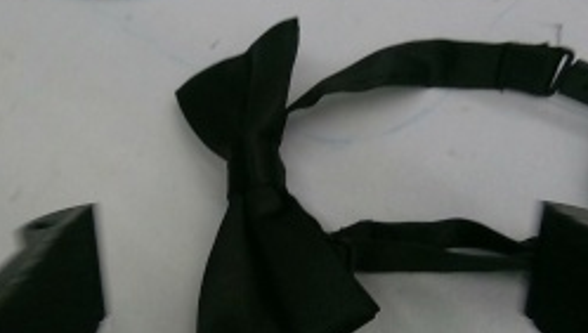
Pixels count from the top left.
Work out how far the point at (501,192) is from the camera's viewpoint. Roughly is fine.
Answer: Approx. 15 centimeters.
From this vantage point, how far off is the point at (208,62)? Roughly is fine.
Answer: Approx. 18 centimeters.
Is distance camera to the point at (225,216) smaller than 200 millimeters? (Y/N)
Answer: Y.
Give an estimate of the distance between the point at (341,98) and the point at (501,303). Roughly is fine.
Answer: Approx. 8 centimeters.
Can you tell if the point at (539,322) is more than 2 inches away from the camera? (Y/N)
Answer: Y.
